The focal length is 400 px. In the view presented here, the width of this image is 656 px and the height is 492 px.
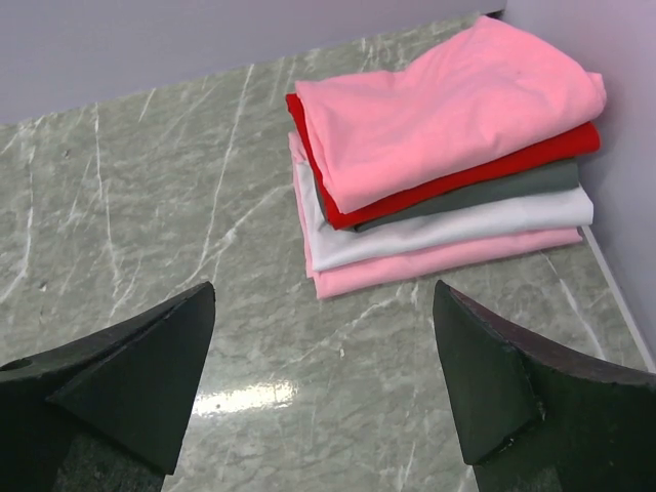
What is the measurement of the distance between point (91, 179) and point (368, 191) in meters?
0.407

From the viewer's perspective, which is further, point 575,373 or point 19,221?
point 19,221

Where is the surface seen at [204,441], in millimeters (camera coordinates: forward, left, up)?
(373, 123, -184)

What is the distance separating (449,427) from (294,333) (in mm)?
166

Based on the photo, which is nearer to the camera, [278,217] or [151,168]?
[278,217]

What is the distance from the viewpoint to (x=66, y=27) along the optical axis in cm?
49.9

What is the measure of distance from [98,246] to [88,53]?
0.869ft

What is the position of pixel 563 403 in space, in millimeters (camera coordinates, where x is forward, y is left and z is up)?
(63, -36, -25)

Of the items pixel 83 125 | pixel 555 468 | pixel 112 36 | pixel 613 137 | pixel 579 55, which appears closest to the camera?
pixel 555 468

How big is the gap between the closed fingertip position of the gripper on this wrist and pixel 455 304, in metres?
0.049

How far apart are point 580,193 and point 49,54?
2.163 ft

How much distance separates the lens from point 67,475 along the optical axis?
7.3 cm

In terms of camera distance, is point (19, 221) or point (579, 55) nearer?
point (579, 55)

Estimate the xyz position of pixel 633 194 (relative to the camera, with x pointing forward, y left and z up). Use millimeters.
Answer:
(361, -270, 45)

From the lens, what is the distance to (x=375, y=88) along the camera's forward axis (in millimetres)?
437

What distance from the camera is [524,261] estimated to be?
398 millimetres

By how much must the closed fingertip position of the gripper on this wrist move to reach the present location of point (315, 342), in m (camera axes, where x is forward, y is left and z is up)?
(0.246, 0.015, -0.079)

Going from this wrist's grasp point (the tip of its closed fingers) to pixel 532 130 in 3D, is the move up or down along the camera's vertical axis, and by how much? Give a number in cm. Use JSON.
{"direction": "up", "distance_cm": 11.5}

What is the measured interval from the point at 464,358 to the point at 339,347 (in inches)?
11.32

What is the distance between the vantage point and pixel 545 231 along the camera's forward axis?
1.265 ft

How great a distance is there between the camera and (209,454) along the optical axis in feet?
1.204

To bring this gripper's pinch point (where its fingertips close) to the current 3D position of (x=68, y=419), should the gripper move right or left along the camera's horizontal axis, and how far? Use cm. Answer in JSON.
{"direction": "left", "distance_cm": 4.2}

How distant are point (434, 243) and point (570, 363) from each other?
0.310 meters

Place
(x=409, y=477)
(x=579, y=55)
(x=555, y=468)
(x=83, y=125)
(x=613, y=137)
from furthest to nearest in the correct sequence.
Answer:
(x=83, y=125), (x=579, y=55), (x=613, y=137), (x=409, y=477), (x=555, y=468)

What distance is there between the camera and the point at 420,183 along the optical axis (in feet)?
1.112

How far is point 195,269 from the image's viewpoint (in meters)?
0.450

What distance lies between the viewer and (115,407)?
0.276 feet
